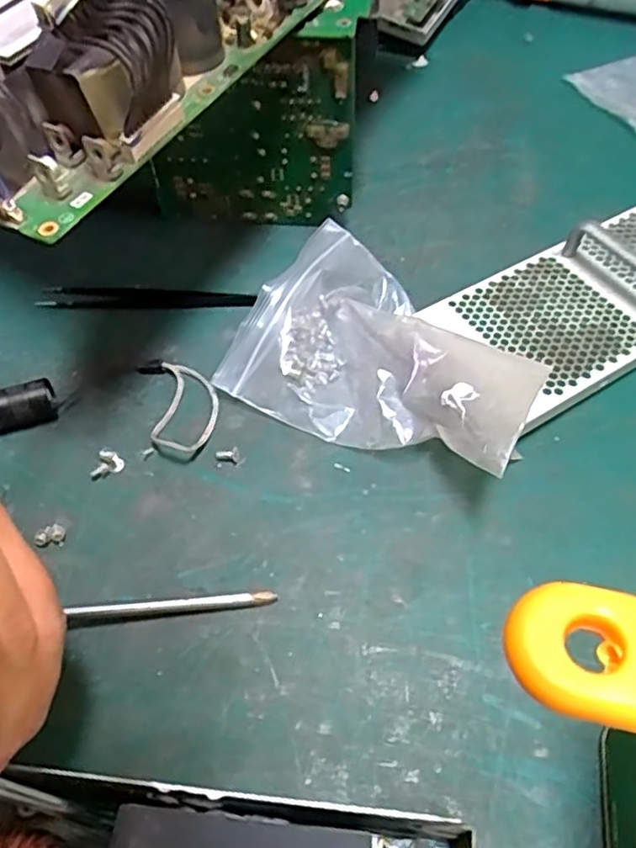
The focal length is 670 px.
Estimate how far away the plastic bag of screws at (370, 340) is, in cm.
32.5
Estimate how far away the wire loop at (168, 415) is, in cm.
33.5
